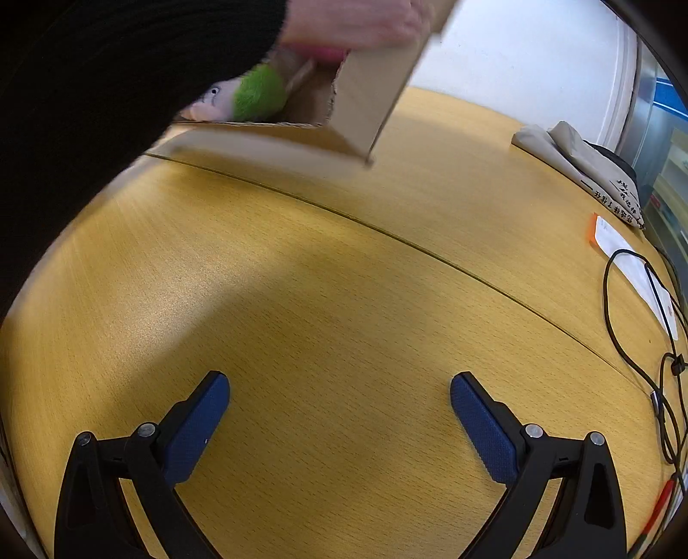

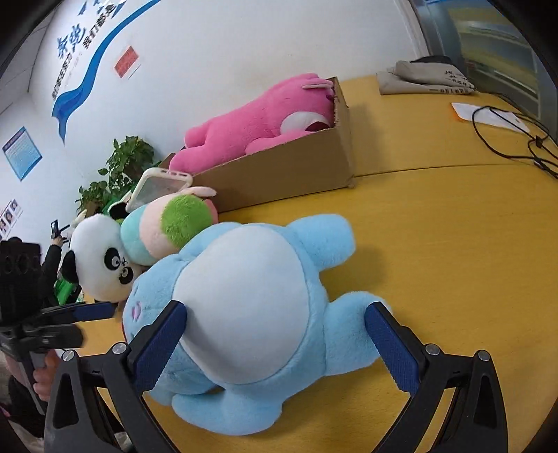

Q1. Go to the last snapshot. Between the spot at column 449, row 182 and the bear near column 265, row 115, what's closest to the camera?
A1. The spot at column 449, row 182

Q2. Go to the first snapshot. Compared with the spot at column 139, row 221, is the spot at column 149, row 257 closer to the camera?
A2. Yes

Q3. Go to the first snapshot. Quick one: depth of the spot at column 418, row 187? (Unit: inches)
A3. 7.9 inches

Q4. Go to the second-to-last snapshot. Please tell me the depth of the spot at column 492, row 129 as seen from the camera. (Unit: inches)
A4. 14.3 inches

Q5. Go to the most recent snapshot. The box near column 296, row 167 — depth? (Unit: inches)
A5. 8.4 inches

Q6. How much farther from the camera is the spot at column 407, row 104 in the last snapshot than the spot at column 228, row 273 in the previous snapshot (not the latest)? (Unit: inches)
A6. 6.8 inches

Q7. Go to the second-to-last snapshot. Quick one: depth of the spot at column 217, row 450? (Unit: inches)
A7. 3.6 inches

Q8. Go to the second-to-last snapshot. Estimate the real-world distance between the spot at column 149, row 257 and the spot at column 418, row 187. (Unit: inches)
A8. 8.7 inches

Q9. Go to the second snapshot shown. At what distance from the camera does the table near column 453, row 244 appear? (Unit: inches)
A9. 5.4 inches

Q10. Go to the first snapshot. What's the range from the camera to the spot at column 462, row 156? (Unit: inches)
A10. 9.9 inches

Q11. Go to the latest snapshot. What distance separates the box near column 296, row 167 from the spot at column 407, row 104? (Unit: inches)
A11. 13.6 inches

